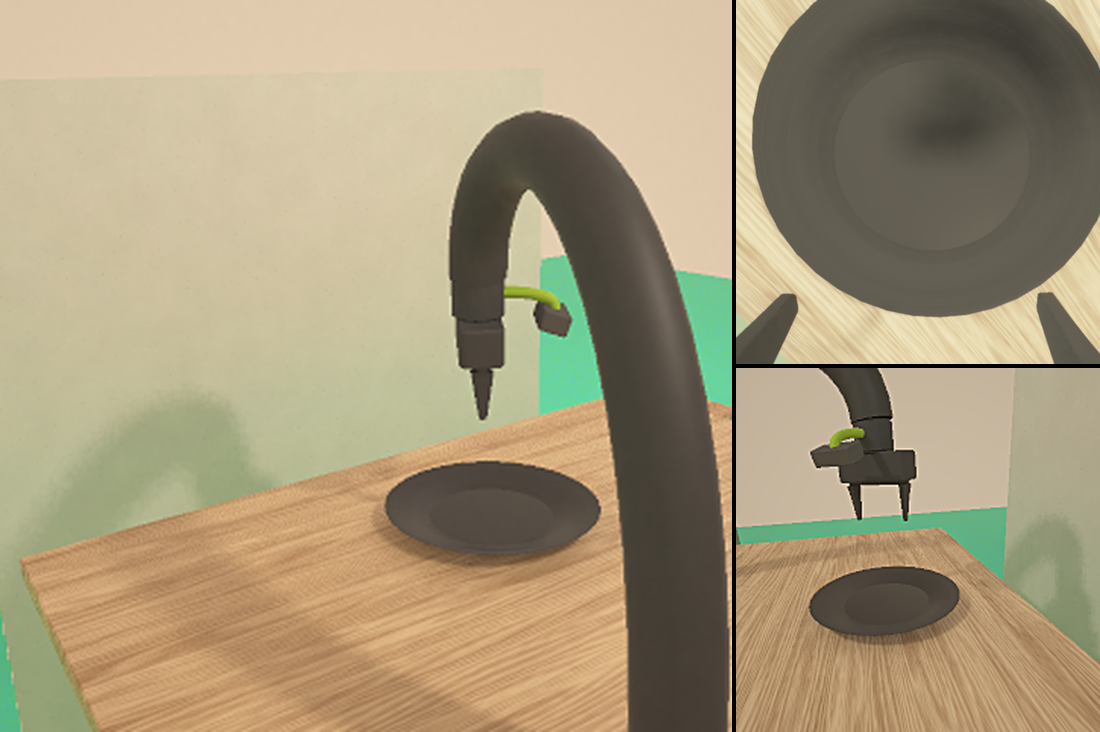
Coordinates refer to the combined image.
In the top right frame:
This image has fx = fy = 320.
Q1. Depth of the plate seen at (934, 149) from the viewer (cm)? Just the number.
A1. 25.0

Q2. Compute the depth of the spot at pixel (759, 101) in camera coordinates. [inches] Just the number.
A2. 9.3

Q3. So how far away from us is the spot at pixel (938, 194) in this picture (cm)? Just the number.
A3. 26.1

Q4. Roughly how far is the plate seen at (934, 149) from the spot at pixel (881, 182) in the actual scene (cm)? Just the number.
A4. 5.1

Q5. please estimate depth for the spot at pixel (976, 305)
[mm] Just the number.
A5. 272

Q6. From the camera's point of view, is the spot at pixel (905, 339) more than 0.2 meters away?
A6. Yes.

